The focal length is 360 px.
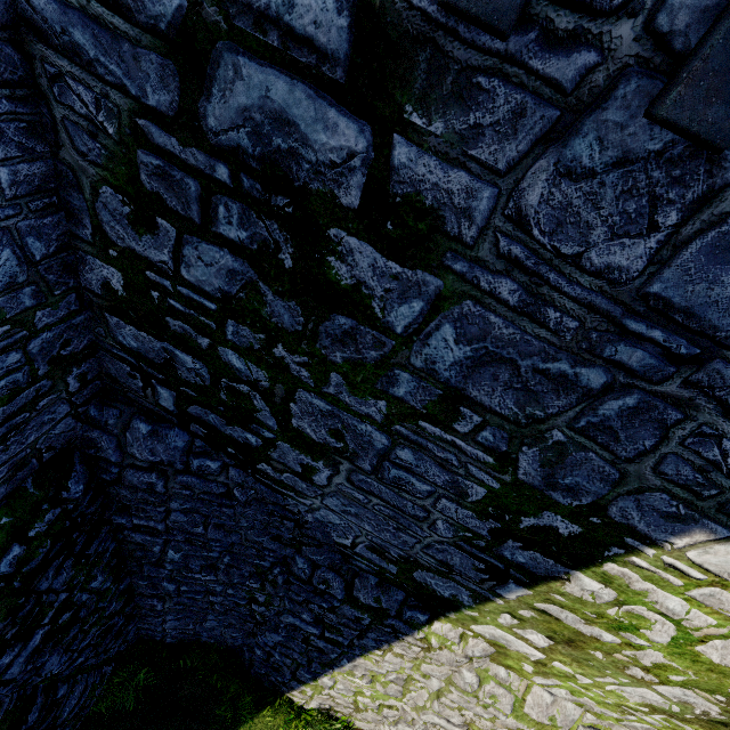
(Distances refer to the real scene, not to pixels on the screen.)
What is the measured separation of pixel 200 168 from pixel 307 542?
522 cm

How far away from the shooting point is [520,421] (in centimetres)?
290

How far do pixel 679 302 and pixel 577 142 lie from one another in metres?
1.05

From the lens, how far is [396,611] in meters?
5.91

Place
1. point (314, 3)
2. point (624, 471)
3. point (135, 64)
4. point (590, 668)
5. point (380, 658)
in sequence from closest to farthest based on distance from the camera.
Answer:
point (314, 3) < point (135, 64) < point (624, 471) < point (590, 668) < point (380, 658)

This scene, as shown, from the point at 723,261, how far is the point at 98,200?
14.0ft

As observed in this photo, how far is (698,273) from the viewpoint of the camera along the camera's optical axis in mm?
1906

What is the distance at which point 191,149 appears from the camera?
8.09ft

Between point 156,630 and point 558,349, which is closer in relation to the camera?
point 558,349

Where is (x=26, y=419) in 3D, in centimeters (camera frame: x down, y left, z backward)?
(60, 374, -404)

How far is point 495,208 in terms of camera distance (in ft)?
6.72

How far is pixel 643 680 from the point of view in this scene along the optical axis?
482cm

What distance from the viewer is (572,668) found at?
17.6ft

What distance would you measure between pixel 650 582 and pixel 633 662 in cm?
205

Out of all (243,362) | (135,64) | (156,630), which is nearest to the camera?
(135,64)

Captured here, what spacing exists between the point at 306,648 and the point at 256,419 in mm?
6025

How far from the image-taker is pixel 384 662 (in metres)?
6.89

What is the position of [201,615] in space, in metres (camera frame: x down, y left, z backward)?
(5.23, 3.42, -7.62)

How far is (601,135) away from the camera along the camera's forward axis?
5.61 ft

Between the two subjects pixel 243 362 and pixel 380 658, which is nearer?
pixel 243 362

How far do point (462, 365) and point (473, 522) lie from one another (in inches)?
84.4

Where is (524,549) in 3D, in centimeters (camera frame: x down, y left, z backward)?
(199, -172, -395)

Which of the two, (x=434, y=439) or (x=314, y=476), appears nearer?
(x=434, y=439)
